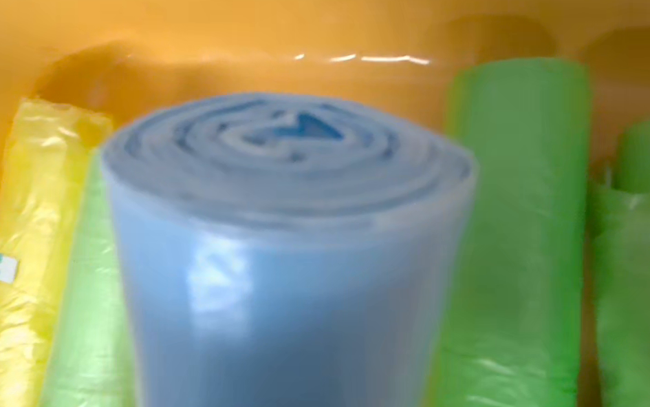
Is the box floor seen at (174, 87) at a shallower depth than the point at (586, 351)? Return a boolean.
False

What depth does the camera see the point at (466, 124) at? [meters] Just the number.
0.147

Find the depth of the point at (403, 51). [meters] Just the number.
0.187

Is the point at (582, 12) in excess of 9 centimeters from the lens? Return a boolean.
True

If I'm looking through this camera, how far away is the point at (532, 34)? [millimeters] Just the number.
165

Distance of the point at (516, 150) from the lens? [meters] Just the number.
0.140

